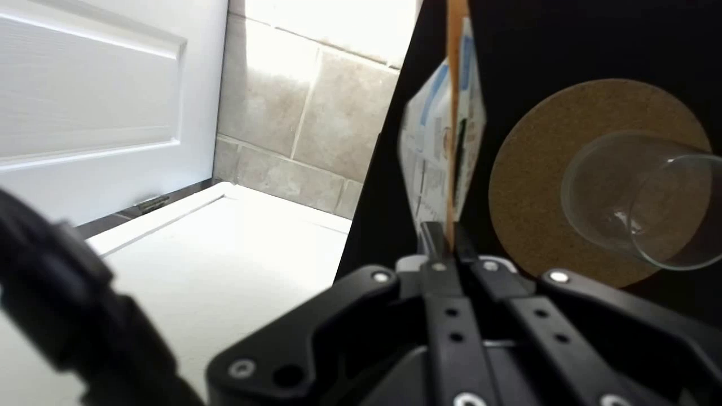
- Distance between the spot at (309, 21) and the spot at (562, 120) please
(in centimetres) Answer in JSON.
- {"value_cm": 77.1}
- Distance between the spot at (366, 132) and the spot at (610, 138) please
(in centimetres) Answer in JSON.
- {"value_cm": 73.2}
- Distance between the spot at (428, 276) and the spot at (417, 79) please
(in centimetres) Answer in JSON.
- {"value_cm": 26.5}
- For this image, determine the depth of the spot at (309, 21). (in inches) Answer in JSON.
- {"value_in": 37.8}
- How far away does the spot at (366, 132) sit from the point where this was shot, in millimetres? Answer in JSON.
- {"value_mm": 1016}
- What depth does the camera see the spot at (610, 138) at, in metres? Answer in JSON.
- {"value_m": 0.318}
